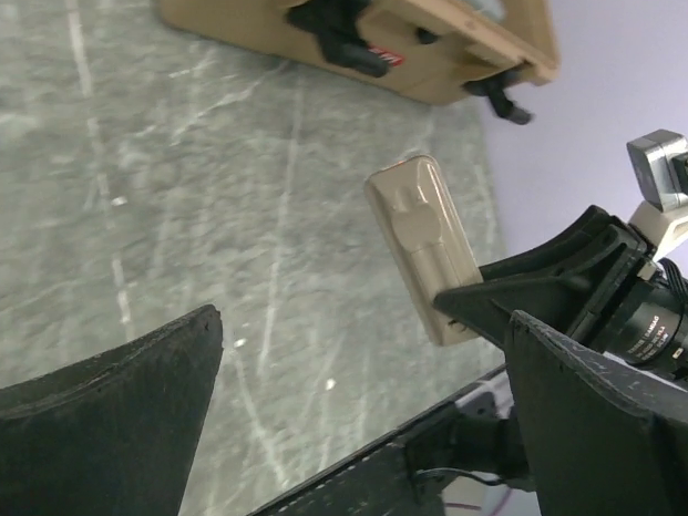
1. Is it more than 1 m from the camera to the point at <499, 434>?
No
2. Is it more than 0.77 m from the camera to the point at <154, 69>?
No
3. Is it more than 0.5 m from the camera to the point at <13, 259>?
No
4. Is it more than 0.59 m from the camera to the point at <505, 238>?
Yes
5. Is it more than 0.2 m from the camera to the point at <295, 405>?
Yes
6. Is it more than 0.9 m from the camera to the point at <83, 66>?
No
